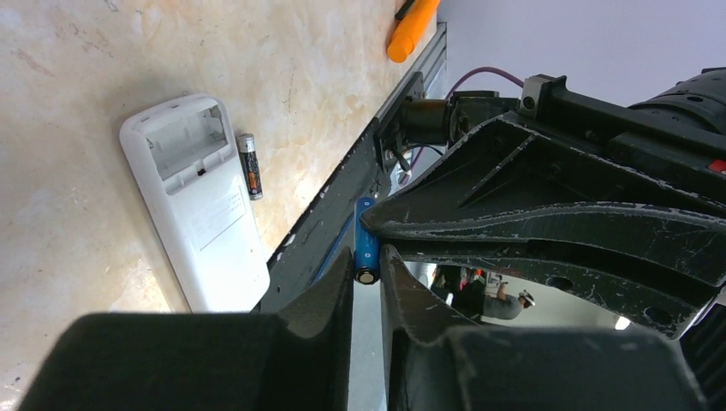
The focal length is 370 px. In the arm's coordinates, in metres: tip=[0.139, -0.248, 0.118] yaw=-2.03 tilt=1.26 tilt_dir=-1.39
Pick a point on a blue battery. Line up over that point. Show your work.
Blue battery: at (366, 248)
Going straight down, the gripper lands at: (196, 226)
Error right in the image ≈ -0.003 m
Error up in the image ≈ 0.003 m
Image right, in the arm's axes = (cos(yaw), sin(yaw)) = (cos(-2.03), sin(-2.03)) = (-0.443, -0.896)
Image up, in the arm's axes = (-sin(yaw), cos(yaw)) = (0.896, -0.443)
Move = error right * image right + error up * image up = -0.003 * (-0.443, -0.896) + 0.003 * (0.896, -0.443) = (0.004, 0.001) m
Goal = tip + move = (0.139, -0.248) + (0.004, 0.001) = (0.143, -0.247) m
Distance to move = sqrt(0.004^2 + 0.001^2) = 0.004 m
Lined up already (within 0.02 m)? 0.004 < 0.02, so yes
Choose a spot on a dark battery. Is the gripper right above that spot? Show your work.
Dark battery: at (246, 139)
Going straight down, the gripper lands at: (196, 226)
Error right in the image ≈ 0.052 m
Error up in the image ≈ 0.038 m
Image right, in the arm's axes = (cos(yaw), sin(yaw)) = (cos(-2.03), sin(-2.03)) = (-0.443, -0.896)
Image up, in the arm's axes = (-sin(yaw), cos(yaw)) = (0.896, -0.443)
Move = error right * image right + error up * image up = 0.052 * (-0.443, -0.896) + 0.038 * (0.896, -0.443) = (0.011, -0.063) m
Goal = tip + move = (0.139, -0.248) + (0.011, -0.063) = (0.150, -0.311) m
Distance to move = sqrt(0.011^2 + (-0.063)^2) = 0.064 m
Lined up (within 0.02 m)? 0.064 >= 0.02, so no
